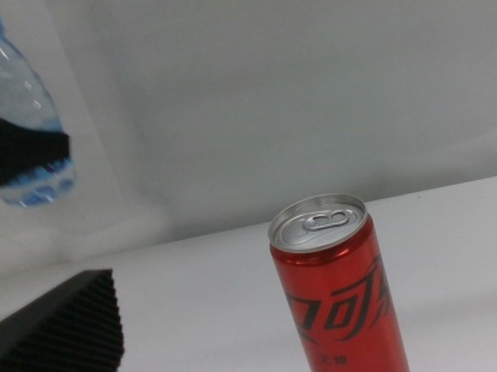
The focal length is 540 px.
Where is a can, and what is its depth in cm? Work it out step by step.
Pixel: (339, 293)
Endpoints: (288, 304), (387, 280)
Apparent size = √((387 − 288)² + (304 − 280)²) = 102 px
Actual size ≈ 5.3 cm
Depth = focal length × actual size / apparent size = 540 × 5.3 / 102 = 28.1 cm
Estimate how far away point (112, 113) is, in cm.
57.8
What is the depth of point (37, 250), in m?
0.65
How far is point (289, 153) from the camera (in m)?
0.61
